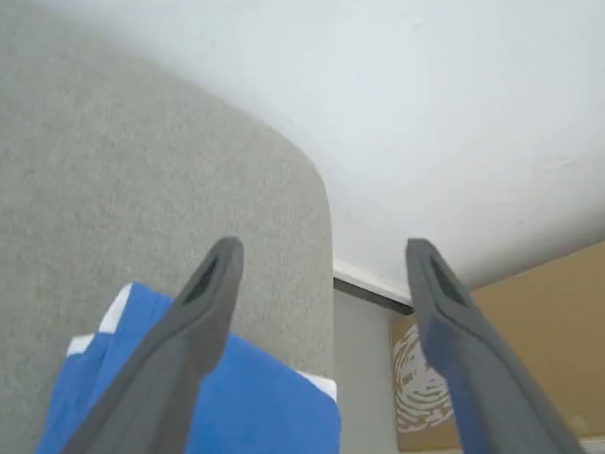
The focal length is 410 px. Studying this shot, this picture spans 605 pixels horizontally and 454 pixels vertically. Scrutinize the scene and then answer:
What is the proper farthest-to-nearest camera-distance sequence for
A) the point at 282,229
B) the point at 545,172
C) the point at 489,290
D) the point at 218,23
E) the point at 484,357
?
the point at 489,290 → the point at 545,172 → the point at 218,23 → the point at 282,229 → the point at 484,357

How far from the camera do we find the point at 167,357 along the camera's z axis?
0.07 m

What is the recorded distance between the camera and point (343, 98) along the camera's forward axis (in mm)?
474

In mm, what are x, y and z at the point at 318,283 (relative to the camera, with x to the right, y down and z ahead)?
(13, 45, 331)

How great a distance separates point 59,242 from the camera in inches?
9.67

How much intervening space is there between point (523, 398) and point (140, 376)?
0.06m

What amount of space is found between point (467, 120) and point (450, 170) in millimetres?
91

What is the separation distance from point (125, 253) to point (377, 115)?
0.34 meters

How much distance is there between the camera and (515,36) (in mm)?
393

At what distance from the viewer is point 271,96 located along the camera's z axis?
478mm

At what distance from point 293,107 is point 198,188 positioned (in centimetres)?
21.6

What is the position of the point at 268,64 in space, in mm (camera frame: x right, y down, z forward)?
(-38, -179, 443)

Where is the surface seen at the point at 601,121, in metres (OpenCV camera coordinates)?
(0.370, -0.129, 0.474)

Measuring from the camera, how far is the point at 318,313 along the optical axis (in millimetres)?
315

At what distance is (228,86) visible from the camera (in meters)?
0.47

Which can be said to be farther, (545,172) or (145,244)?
(545,172)

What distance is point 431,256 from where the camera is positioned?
95mm

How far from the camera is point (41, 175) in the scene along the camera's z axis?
0.26 metres

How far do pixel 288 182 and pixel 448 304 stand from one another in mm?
304

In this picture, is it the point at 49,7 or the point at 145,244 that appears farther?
the point at 49,7

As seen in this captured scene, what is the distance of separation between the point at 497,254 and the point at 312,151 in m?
0.42

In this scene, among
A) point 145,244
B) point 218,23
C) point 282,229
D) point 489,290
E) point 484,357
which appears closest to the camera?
point 484,357

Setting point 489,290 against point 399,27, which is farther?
point 489,290
